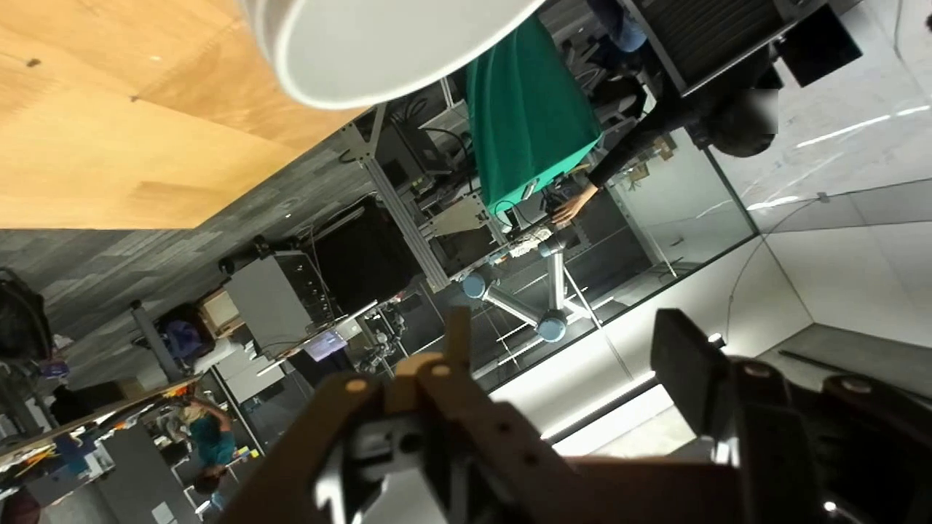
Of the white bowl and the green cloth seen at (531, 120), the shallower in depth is the white bowl.
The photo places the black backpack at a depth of 220.6 cm.
